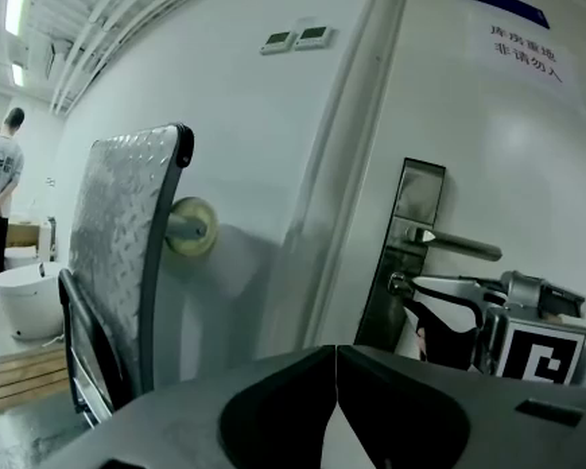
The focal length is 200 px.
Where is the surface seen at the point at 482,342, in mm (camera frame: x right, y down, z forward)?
(145, 84, 102)

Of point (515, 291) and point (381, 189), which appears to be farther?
point (381, 189)

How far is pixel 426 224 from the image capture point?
26.2 centimetres

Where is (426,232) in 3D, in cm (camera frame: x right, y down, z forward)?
(16.1, -0.4, 21.4)

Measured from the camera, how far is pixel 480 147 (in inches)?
9.39

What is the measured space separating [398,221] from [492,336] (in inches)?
8.31

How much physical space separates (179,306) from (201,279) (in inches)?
4.86

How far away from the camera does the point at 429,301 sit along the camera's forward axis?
0.258m

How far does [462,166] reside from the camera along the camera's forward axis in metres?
0.251

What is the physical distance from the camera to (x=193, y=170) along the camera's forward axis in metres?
0.530

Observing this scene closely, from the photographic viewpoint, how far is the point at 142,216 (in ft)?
0.970

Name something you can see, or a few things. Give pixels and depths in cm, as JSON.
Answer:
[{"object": "lock plate", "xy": [419, 193], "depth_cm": 27.0}]

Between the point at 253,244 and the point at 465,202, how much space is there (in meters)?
0.394

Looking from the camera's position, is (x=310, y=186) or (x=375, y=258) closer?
(x=375, y=258)

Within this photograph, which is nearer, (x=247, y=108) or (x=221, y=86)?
(x=247, y=108)

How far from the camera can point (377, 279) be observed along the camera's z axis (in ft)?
0.938

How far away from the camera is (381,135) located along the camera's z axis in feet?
1.015

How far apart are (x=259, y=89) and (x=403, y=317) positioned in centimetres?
59.3
